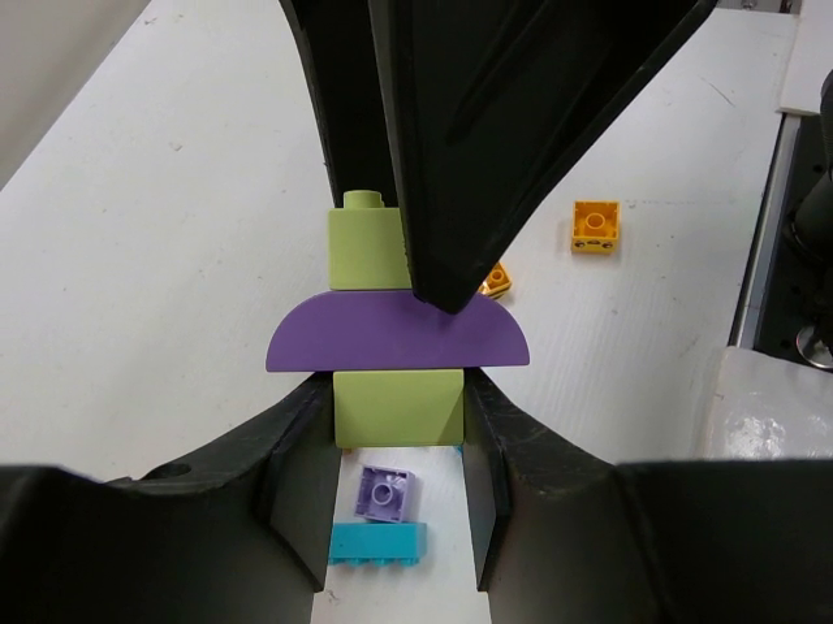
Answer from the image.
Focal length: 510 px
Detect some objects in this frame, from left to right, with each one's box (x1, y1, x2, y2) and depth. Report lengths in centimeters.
- blue toy block: [329, 523, 427, 567]; 29.5 cm
- orange toy block: [571, 202, 620, 254]; 37.0 cm

